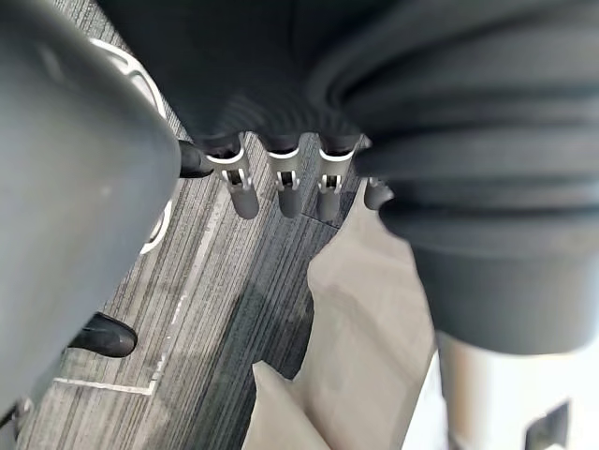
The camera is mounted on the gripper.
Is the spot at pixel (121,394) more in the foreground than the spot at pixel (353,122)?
Nope
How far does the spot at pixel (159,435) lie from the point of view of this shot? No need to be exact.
0.61 metres
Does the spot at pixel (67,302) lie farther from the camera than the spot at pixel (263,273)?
Nope
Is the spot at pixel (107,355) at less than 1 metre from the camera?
Yep
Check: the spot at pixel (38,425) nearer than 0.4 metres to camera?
Nope
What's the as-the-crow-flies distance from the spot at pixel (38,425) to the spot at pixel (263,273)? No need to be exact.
0.52 metres
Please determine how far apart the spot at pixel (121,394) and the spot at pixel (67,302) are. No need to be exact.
0.60 metres
